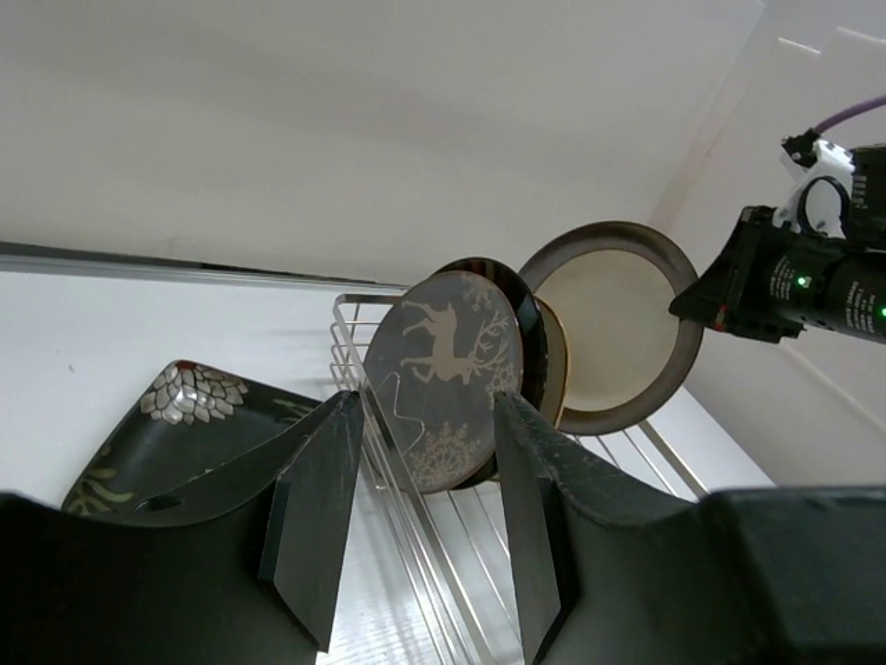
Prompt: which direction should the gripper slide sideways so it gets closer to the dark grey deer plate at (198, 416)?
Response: left

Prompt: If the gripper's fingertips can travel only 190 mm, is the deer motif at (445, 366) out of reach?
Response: yes

